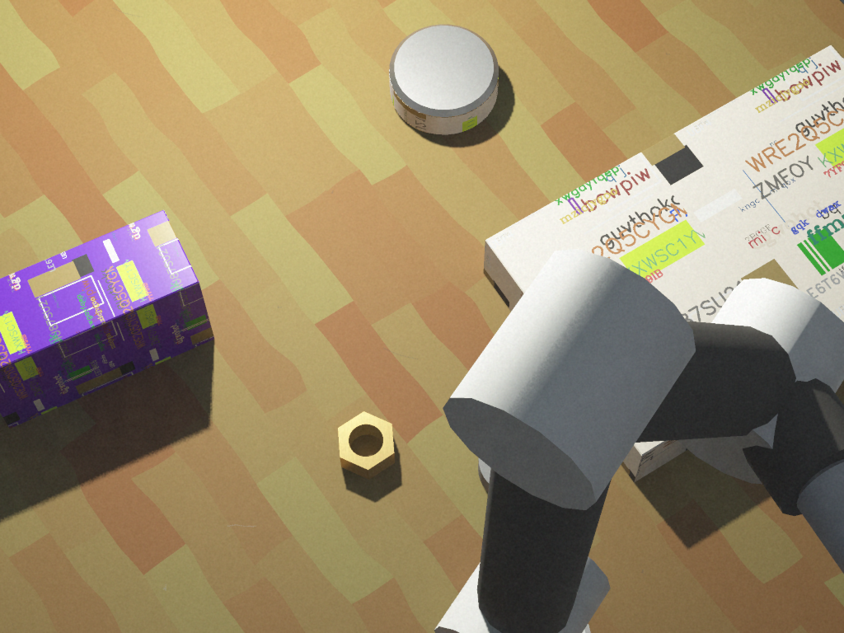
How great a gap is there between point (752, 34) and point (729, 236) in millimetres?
222

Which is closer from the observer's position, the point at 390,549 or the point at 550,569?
the point at 550,569

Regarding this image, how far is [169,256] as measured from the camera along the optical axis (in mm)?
1240

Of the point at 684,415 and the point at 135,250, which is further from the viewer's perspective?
the point at 135,250

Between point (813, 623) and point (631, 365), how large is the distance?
551 mm

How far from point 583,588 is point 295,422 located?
11.53 inches

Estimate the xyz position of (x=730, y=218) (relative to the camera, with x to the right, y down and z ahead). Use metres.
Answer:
(0.225, -0.072, 1.296)

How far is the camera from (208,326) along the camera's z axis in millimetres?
1296

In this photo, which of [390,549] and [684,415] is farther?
[390,549]

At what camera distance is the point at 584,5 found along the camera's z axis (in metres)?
1.442

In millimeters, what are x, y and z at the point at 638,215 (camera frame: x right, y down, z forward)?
(158, -74, 1298)

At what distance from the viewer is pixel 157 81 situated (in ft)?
4.640

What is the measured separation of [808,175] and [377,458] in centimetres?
37.9

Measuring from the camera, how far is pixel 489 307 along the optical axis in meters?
1.328

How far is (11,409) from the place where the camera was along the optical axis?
1264 mm

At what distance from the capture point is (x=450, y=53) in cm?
138.2

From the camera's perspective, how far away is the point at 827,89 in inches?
52.84
